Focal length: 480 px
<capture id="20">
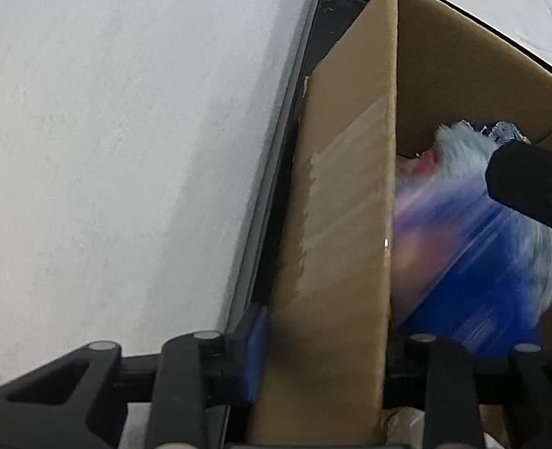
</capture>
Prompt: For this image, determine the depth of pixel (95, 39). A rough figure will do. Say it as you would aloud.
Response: Twenty-three centimetres.

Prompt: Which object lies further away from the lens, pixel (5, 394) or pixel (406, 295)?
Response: Pixel (406, 295).

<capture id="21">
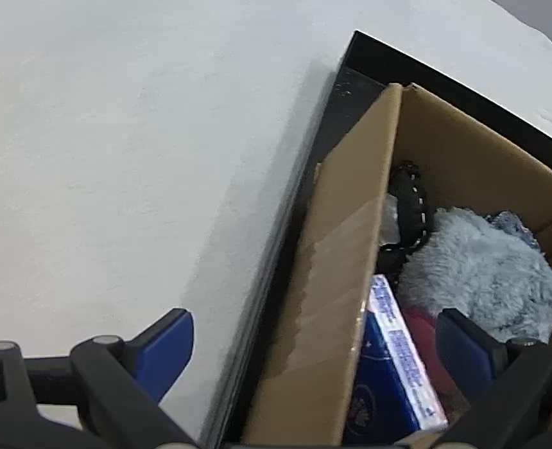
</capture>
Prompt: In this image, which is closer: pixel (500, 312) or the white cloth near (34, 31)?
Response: Pixel (500, 312).

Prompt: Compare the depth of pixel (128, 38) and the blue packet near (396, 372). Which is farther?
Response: Pixel (128, 38).

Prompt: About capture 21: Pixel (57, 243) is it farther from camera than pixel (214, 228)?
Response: No.

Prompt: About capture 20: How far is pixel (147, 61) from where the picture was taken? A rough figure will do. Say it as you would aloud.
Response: Twenty-three centimetres.

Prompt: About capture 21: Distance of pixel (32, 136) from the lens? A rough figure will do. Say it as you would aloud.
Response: Twenty-four centimetres.

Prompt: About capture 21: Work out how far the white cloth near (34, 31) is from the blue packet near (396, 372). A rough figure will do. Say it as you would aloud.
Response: Thirty centimetres.

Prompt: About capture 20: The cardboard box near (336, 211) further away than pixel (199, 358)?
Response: Yes.

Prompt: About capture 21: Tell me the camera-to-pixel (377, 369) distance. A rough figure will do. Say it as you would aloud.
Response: Seventeen centimetres.

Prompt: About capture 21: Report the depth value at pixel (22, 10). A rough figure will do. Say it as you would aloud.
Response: Twenty-eight centimetres.

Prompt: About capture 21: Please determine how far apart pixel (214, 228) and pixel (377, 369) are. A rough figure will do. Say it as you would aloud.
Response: Twelve centimetres.

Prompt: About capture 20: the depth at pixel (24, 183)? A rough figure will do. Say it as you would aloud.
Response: Eighteen centimetres.

